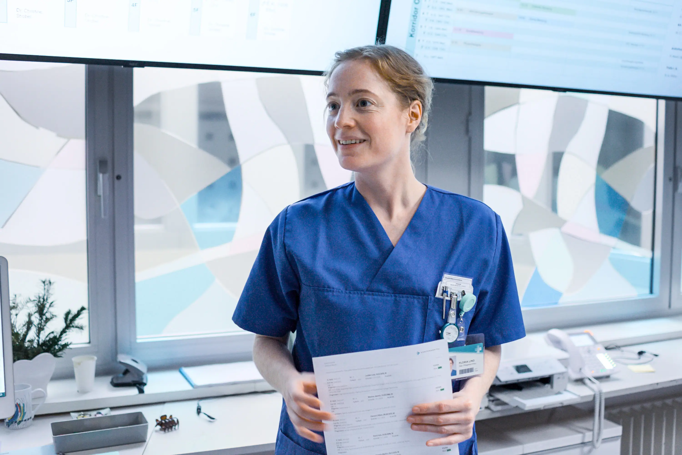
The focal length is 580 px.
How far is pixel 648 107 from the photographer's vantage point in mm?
2750

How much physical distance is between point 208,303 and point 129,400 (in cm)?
43

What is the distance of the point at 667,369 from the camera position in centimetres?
215

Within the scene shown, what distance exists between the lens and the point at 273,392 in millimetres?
1931

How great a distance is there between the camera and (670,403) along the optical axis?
8.40ft

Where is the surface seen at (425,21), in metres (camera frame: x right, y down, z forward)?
(0.28, -0.68, 1.90)

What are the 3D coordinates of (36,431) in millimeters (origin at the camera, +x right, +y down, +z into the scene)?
(-851, 571, 1614)

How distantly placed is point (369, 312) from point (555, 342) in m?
1.31

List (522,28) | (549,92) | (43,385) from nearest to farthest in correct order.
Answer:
(43,385), (522,28), (549,92)

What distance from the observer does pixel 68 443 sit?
1452 millimetres

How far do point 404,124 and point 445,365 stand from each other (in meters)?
0.48

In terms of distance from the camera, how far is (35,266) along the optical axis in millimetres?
1855

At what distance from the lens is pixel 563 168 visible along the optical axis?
260 centimetres

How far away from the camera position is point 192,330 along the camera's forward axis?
2.07 m

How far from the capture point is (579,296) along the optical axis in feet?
8.73

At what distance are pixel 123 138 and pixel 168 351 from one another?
741 millimetres

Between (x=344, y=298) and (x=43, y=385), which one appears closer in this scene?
(x=344, y=298)

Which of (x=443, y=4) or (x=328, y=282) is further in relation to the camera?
(x=443, y=4)

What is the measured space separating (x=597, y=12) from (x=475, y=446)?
5.41 ft

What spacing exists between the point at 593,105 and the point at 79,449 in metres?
2.43

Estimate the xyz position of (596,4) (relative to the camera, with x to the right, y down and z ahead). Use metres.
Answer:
(0.92, -0.80, 2.07)

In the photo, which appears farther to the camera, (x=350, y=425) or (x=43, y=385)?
(x=43, y=385)

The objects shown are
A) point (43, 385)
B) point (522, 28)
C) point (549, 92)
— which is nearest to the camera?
point (43, 385)
